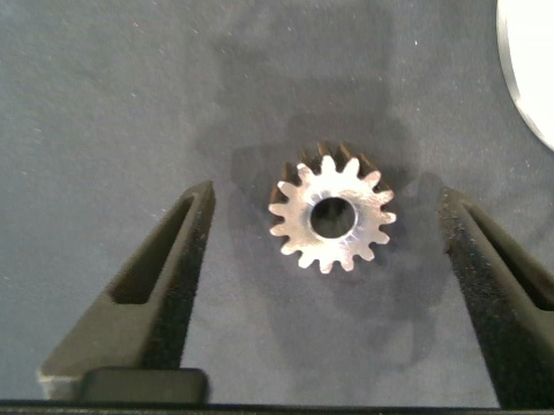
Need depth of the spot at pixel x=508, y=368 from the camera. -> 79 mm
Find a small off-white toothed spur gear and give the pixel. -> x=331, y=216
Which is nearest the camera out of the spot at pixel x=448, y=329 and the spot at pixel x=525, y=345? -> the spot at pixel x=525, y=345
